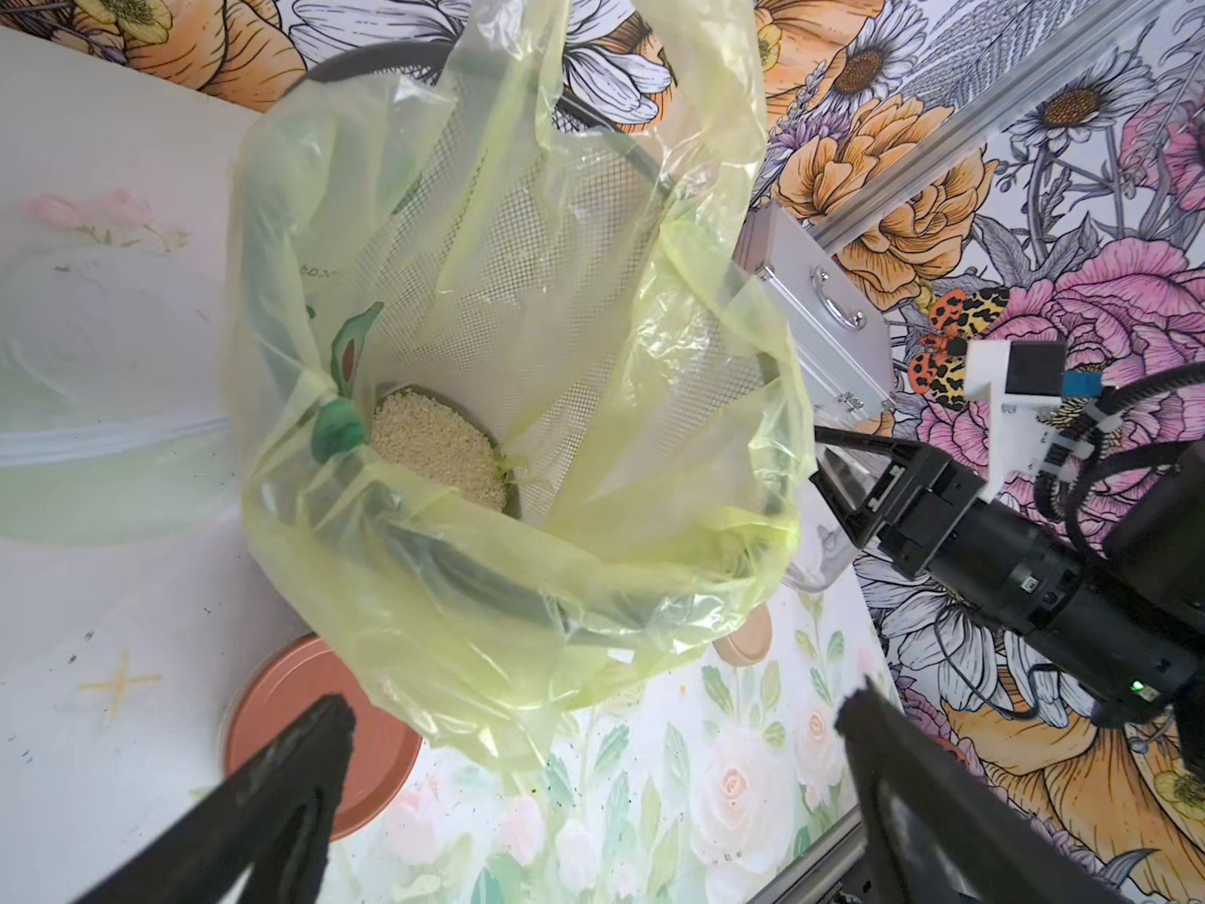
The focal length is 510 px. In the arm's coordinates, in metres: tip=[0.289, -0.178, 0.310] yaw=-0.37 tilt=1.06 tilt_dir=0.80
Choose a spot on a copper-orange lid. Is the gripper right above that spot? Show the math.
Copper-orange lid: at (306, 673)
Going straight down, the gripper lands at: (494, 720)
Offset right in the image ≈ -0.031 m
Offset up in the image ≈ 0.016 m
Image right, in the arm's axes = (cos(yaw), sin(yaw)) = (cos(-0.37), sin(-0.37)) = (0.932, -0.362)
Image up, in the arm's axes = (-sin(yaw), cos(yaw)) = (0.362, 0.932)
Move = offset right · image right + offset up · image up = -0.031 · (0.932, -0.362) + 0.016 · (0.362, 0.932) = (-0.023, 0.026) m
Target = tip + move = (0.289, -0.178) + (-0.023, 0.026) = (0.266, -0.152) m
Length of the move = √((-0.023)² + 0.026²) = 0.035 m
Lined up (within 0.02 m)? 0.035 ≥ 0.02, so no
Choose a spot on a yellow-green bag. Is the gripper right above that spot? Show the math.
Yellow-green bag: at (482, 255)
Going straight down, the gripper lands at: (494, 720)
Offset right in the image ≈ 0.006 m (measured in the arm's xy plane; from this camera angle, the point appears left of the landing spot)
Offset up in the image ≈ 0.227 m
Image right, in the arm's axes = (cos(yaw), sin(yaw)) = (cos(-0.37), sin(-0.37)) = (0.932, -0.362)
Image up, in the arm's axes = (-sin(yaw), cos(yaw)) = (0.362, 0.932)
Move = offset right · image right + offset up · image up = 0.006 · (0.932, -0.362) + 0.227 · (0.362, 0.932) = (0.088, 0.209) m
Target = tip + move = (0.289, -0.178) + (0.088, 0.209) = (0.377, 0.031) m
Length of the move = √(0.088² + 0.209²) = 0.227 m
Lined up (within 0.02 m)? 0.227 ≥ 0.02, so no
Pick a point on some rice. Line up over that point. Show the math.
Rice: at (422, 435)
Going straight down, the gripper lands at: (494, 720)
Offset right in the image ≈ 0.022 m (measured in the arm's xy plane; from this camera angle, the point appears left of the landing spot)
Offset up in the image ≈ 0.180 m
Image right, in the arm's axes = (cos(yaw), sin(yaw)) = (cos(-0.37), sin(-0.37)) = (0.932, -0.362)
Image up, in the arm's axes = (-sin(yaw), cos(yaw)) = (0.362, 0.932)
Move = offset right · image right + offset up · image up = 0.022 · (0.932, -0.362) + 0.180 · (0.362, 0.932) = (0.086, 0.160) m
Target = tip + move = (0.289, -0.178) + (0.086, 0.160) = (0.375, -0.018) m
Length of the move = √(0.086² + 0.160²) = 0.182 m
Already lined up (within 0.02 m)? 0.182 ≥ 0.02, so no
